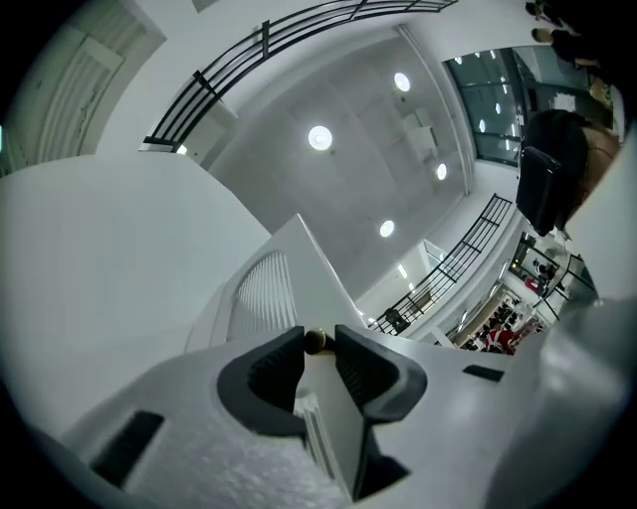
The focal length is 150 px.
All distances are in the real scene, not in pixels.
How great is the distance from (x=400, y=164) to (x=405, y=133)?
1117mm

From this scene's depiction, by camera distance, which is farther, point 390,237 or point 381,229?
point 390,237

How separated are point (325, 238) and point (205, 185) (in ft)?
14.440

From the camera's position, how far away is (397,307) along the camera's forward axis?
15.666 feet

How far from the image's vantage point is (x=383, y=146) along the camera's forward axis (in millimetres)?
4127

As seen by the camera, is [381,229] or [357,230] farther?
[357,230]

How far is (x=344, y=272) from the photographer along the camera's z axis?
6.302 m

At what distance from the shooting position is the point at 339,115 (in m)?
3.527

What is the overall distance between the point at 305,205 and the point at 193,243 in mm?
4368

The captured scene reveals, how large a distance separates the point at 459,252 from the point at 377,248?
298.9cm

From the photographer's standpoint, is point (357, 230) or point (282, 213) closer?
point (282, 213)

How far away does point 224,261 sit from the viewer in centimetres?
83.6

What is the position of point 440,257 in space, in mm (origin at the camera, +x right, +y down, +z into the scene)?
(4910, 176, 5109)

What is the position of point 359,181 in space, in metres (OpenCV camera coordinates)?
(1.368, -2.404, 4.628)

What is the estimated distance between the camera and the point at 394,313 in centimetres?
466.0

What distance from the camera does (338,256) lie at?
5914 mm

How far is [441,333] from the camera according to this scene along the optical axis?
10.174 feet

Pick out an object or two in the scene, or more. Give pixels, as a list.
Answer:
- knob [316,340]
